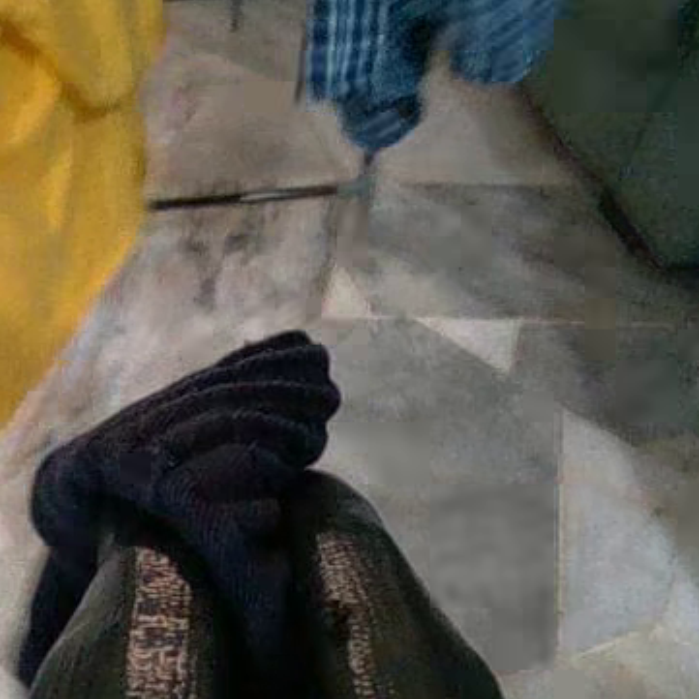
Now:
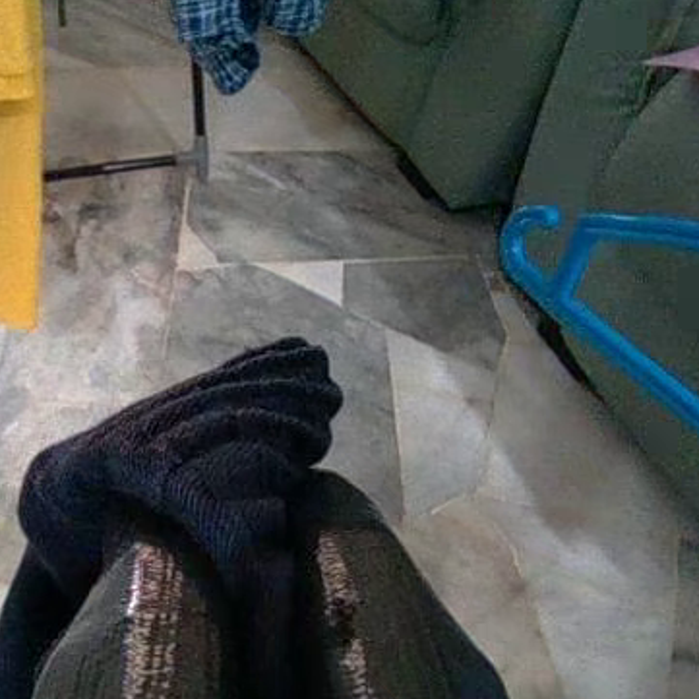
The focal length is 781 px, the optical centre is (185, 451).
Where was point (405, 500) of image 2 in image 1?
[561, 630]
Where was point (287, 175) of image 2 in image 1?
[465, 212]
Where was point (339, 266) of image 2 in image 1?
[514, 327]
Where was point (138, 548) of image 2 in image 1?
on the gripper
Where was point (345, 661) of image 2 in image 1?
on the gripper
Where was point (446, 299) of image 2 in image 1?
[641, 377]
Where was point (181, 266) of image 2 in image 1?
[328, 313]
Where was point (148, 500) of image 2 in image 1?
on the gripper
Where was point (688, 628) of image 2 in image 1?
out of view
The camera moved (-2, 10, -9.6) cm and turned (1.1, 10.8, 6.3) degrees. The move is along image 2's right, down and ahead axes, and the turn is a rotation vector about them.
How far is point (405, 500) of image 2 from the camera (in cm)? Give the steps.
In image 1: (561, 630)
Lens distortion: small
Without the rotation = (561, 630) rotated by (-1.1, -10.8, -6.3) degrees = (411, 601)
Parallax in y = 601 − 500 = 101 px
Pixels from centre = 601 − 451 = 150 px
Depth = (focal length × move down − pixels from centre × move ahead) / parallax = (781 × 10 − 150 × (-9.6)) / 101 = (7810 − (-1440)) / 101 = 9250 / 101 = 91.6 cm
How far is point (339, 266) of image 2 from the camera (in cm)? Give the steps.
In image 1: (514, 327)
Lens distortion: small
Without the rotation = (514, 327) rotated by (-1.1, -10.8, -6.3) degrees = (338, 323)
Parallax in y = 323 − 266 = 57 px
Pixels from centre = 323 − 451 = -128 px
Depth = (focal length × move down − pixels from centre × move ahead) / parallax = (781 × 10 − (-128) × (-9.6)) / 57 = (7810 − 1228.8) / 57 = 6581.2 / 57 = 115.5 cm
